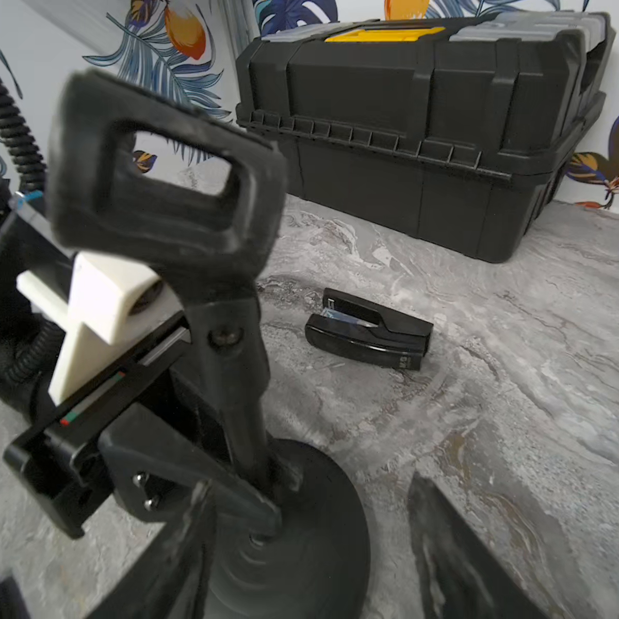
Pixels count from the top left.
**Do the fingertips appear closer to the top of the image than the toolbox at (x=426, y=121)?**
no

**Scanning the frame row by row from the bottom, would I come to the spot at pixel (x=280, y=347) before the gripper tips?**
no

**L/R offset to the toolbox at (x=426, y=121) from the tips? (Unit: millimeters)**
right 101

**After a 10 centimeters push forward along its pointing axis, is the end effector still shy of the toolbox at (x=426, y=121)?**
yes

